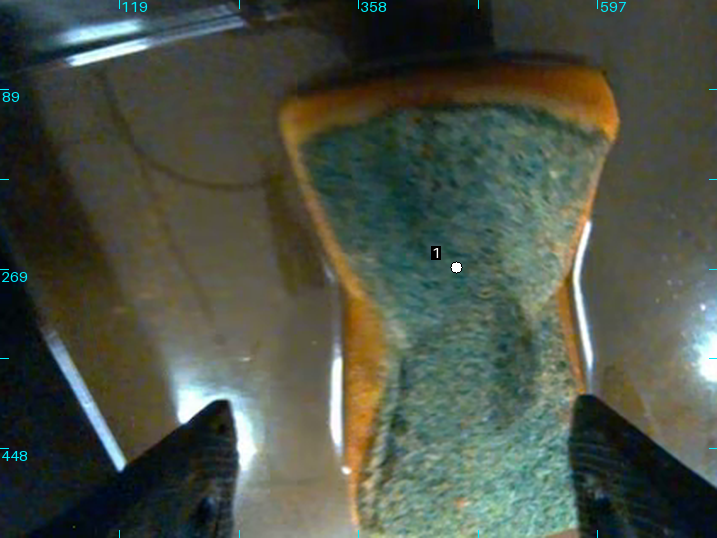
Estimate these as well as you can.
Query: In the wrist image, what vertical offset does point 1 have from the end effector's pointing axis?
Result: Just 2.0 centimeters up.
